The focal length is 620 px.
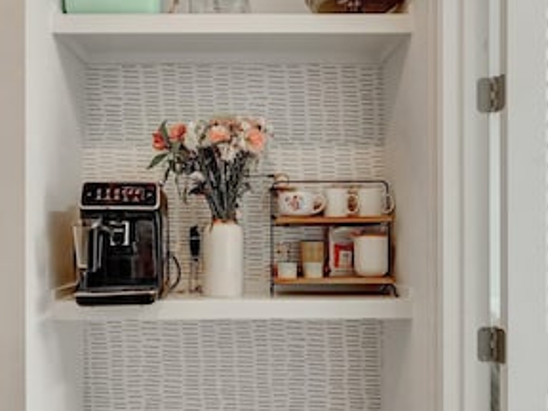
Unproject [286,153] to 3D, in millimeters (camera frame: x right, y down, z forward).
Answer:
(38, -172, 2108)

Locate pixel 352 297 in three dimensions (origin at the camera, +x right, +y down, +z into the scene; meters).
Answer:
(0.23, 0.27, 1.83)

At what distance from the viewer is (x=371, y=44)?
1966 millimetres

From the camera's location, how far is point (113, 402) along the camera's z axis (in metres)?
2.03

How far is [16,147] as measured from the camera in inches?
59.1

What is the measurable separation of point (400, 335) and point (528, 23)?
909 millimetres

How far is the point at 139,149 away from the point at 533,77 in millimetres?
1200

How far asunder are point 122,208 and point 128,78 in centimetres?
58

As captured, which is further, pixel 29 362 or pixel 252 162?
pixel 252 162

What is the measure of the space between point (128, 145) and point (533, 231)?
1267mm

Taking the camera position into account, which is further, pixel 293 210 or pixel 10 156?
pixel 293 210

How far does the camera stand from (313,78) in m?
2.13

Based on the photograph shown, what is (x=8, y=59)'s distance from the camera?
4.97 feet

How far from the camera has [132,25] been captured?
5.77 ft

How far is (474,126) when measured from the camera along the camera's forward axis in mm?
1578

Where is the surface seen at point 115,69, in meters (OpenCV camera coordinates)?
(-0.53, -0.45, 2.09)

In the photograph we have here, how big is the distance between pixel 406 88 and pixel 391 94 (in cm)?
19

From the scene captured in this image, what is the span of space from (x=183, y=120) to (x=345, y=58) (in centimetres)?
58

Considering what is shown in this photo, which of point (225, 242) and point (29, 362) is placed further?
point (225, 242)

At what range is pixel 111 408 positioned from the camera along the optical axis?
2028 millimetres

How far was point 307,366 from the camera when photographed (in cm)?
208
